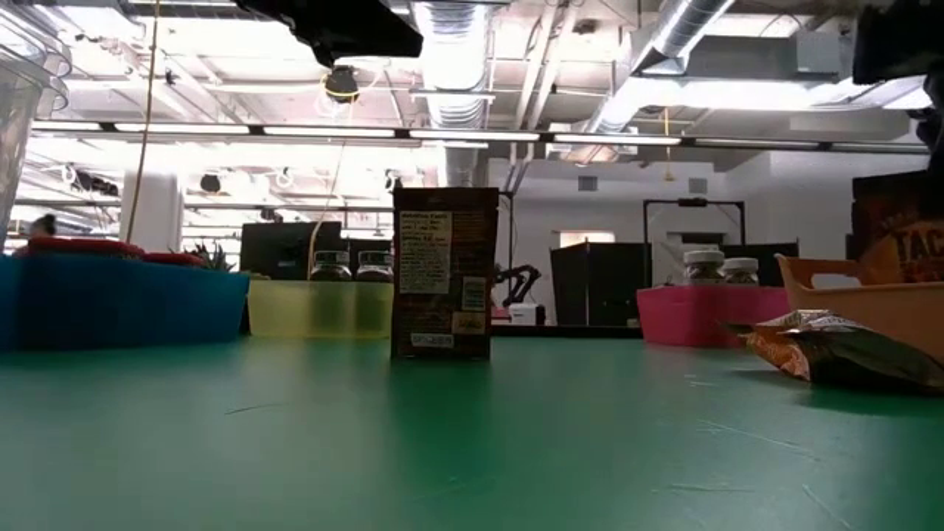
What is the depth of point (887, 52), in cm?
31.3
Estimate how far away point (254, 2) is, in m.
0.37
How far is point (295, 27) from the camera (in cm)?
39.3
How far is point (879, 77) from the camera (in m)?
0.34
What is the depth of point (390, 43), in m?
0.40
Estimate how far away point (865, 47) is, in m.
0.32
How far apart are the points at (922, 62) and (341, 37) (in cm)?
41.1
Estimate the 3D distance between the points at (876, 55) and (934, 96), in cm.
5.3
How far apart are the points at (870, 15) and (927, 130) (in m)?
0.09
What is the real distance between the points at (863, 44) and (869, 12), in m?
0.02
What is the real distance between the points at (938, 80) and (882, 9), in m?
0.06
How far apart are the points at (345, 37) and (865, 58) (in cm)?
37.1
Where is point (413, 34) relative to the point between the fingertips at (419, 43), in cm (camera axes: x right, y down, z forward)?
-0.3, -0.1, -1.3
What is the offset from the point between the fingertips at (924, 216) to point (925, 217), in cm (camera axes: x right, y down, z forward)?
1.4, 0.0, 1.4
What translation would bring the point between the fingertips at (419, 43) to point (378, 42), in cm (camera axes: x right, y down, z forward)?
-3.2, 0.7, -1.8
